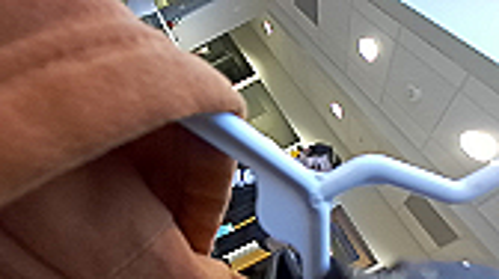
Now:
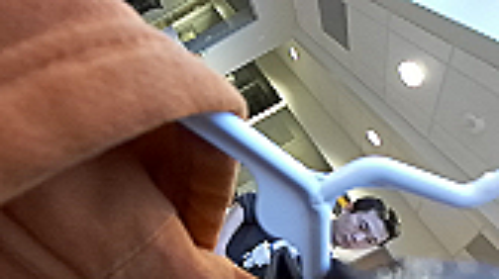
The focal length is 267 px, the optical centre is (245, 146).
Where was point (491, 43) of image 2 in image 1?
[428, 23]
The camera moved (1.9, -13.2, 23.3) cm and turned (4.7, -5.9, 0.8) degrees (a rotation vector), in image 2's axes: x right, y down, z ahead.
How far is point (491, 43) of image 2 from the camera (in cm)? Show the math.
Match in image 1: (428, 23)
Lens distortion: small
Without the rotation = (428, 23) rotated by (-4.7, 5.9, -0.8) degrees = (462, 37)
Disparity in x = 462 - 491 = -29 px
Pixels from centre = 462 - 245 = 217 px
Depth = (focal length · move right - pixels from centre · move ahead) / disparity = (267 · 1.9 - 217 · 23.3) / (-29) = (507.3 - 5056.1) / (-29) = -4548.8 / (-29) = 156.9 cm
